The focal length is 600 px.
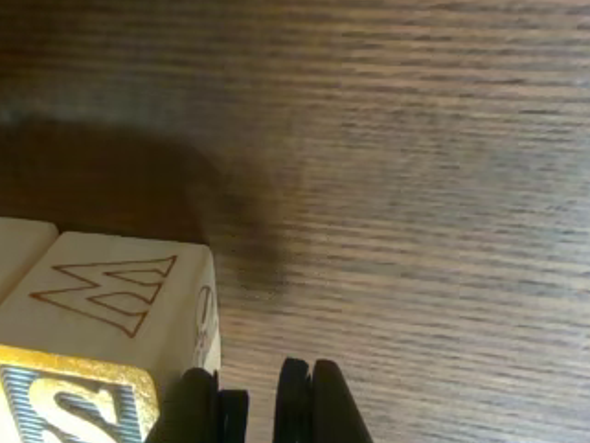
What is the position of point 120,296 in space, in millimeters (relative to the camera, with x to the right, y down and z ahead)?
(-28, 12, 92)

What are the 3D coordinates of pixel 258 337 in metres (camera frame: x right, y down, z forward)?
(-0.007, 0.022, 0.116)

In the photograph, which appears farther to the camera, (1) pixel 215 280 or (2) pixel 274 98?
(1) pixel 215 280

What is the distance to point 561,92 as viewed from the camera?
0.273 feet

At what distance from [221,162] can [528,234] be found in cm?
4.8

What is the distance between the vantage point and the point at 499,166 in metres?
0.090

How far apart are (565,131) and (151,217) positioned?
66 millimetres

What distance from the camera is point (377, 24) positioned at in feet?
0.267

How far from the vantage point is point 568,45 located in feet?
0.262

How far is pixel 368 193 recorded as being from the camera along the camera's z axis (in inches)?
3.76

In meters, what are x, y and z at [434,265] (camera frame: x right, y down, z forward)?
(0.022, 0.007, 0.101)

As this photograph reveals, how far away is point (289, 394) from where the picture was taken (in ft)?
0.270

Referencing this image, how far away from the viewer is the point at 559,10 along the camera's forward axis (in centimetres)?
7.8

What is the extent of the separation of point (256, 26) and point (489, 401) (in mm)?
79

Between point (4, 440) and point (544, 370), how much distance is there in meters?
0.091

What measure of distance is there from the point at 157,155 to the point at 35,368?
0.125 feet

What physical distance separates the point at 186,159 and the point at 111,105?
15 mm

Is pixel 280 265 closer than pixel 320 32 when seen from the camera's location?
No

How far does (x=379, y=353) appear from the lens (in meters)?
0.113

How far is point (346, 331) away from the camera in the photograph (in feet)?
0.366

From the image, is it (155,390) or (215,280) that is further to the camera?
(215,280)
